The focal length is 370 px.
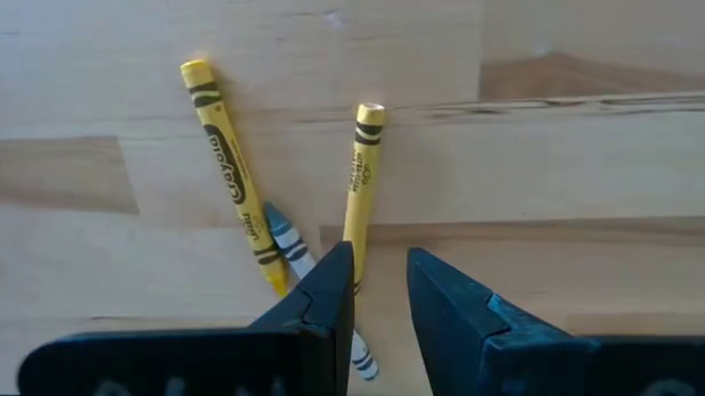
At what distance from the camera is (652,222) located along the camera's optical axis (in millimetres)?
133

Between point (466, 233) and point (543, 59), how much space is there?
64mm

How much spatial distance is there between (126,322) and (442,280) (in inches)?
6.12

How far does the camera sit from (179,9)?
0.373 ft

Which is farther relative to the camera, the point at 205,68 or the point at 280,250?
the point at 280,250

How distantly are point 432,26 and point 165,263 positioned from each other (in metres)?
0.135

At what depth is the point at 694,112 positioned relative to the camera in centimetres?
11.6

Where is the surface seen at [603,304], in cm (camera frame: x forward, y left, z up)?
(14.9, -10.2, -4.3)

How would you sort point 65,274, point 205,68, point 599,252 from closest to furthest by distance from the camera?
point 205,68
point 599,252
point 65,274

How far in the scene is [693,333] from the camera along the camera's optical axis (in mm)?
152

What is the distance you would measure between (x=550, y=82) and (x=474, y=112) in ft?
0.081

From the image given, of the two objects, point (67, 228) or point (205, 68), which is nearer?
point (205, 68)

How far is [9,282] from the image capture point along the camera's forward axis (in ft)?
0.535

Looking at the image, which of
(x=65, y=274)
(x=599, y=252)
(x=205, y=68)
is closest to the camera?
(x=205, y=68)

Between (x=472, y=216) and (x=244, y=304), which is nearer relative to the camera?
(x=472, y=216)

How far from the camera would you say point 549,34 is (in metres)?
0.110

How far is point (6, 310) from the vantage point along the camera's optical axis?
0.169 m

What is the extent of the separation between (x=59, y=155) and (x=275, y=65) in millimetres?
90

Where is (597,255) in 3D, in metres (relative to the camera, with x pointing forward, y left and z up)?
(0.139, -0.093, -0.022)

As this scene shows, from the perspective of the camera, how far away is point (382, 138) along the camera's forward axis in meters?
0.126

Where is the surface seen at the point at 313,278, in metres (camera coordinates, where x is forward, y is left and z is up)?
(0.081, 0.008, -0.018)

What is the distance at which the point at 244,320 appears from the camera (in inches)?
6.43

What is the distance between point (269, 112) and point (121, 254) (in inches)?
3.56
